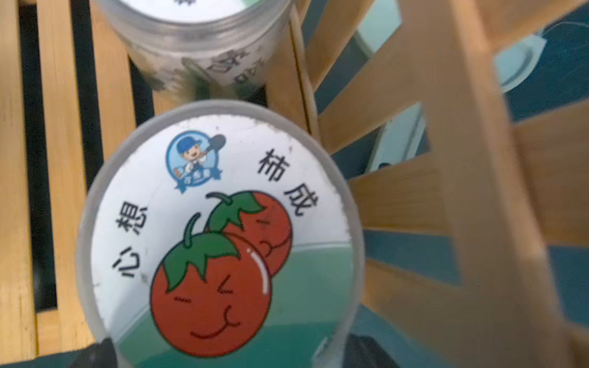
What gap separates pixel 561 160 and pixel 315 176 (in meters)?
0.056

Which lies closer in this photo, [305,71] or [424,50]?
[424,50]

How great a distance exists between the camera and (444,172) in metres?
0.093

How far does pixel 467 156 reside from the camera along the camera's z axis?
0.278 ft

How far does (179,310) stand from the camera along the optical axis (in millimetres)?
100

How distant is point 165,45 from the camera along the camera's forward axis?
0.401 ft

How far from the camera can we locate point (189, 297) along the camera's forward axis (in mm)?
101

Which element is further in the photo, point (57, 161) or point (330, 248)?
point (57, 161)

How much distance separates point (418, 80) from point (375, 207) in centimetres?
5.6

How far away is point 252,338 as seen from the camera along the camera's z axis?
0.102m

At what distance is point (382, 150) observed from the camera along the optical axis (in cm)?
22.8

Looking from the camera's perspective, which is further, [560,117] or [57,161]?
[57,161]

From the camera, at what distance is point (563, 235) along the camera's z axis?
2.90 inches

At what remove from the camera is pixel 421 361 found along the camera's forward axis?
225mm

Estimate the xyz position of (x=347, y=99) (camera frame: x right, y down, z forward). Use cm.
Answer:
(2.0, -3.3, 15.6)

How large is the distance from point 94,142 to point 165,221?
0.405 feet

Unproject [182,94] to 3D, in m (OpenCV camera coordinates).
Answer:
(-0.057, -0.043, 0.173)

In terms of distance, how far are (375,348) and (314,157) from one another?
5.0 cm

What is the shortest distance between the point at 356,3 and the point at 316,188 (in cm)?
7.2

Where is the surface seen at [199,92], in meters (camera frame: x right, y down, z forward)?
(-0.047, -0.042, 0.168)

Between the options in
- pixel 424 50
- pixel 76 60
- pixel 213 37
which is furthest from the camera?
pixel 76 60

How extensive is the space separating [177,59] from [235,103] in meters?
0.040

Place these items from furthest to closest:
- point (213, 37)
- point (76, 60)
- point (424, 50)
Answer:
1. point (76, 60)
2. point (213, 37)
3. point (424, 50)
